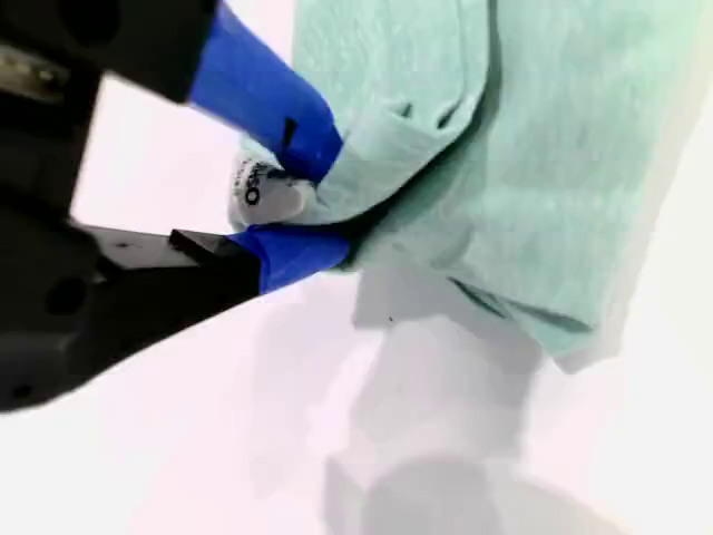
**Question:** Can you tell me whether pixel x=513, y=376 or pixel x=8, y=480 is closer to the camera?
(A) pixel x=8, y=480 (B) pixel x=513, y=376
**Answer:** B

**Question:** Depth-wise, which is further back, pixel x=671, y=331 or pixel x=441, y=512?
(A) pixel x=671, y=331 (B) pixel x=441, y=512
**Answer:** B

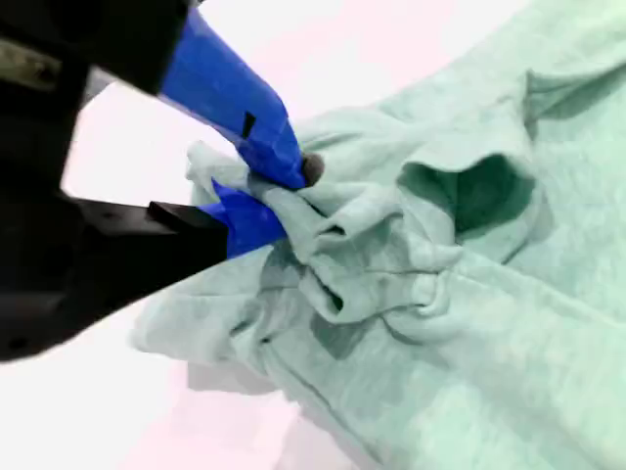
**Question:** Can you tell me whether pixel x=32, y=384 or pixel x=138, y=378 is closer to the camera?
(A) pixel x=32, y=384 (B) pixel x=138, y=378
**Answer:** B

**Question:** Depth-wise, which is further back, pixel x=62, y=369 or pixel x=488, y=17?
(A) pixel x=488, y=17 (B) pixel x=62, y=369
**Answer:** B

